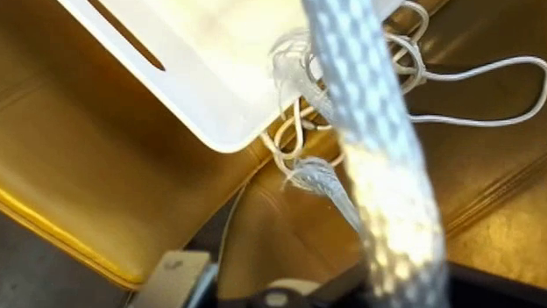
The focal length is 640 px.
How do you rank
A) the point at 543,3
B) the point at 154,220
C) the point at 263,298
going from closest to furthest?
the point at 263,298 < the point at 154,220 < the point at 543,3

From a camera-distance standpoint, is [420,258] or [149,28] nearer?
[420,258]

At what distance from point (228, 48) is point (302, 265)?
0.827 feet

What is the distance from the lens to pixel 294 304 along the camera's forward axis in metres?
0.12

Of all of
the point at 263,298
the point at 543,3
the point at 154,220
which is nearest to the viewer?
the point at 263,298

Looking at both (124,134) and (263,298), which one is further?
(124,134)

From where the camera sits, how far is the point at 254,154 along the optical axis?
688 millimetres

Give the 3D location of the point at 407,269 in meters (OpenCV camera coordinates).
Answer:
(0.028, 0.025, 0.134)

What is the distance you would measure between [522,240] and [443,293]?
675 mm

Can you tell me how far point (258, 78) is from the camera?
0.70 metres

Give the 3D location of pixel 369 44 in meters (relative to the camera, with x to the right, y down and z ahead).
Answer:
(0.020, -0.023, 0.135)

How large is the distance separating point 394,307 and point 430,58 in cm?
58.4

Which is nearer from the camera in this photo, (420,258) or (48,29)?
(420,258)

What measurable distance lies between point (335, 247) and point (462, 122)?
0.657ft

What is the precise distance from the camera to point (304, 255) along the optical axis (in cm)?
72.6

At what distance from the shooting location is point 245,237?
666mm

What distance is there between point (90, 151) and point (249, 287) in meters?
0.20

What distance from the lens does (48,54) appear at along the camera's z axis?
0.61 metres

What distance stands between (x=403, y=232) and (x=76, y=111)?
0.50m

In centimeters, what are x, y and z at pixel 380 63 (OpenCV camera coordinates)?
(2.2, -1.9, 13.6)

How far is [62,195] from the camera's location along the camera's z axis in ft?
1.64

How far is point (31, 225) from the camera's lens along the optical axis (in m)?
0.47

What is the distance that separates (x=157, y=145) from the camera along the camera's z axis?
0.64 metres
